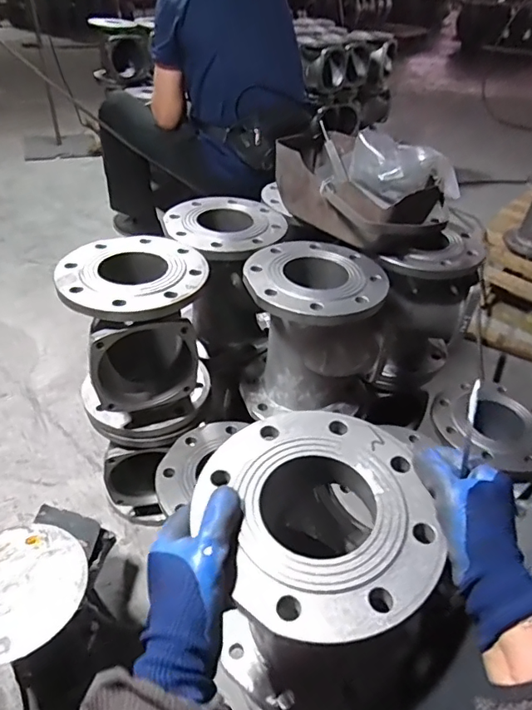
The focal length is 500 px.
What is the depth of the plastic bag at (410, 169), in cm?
81.4
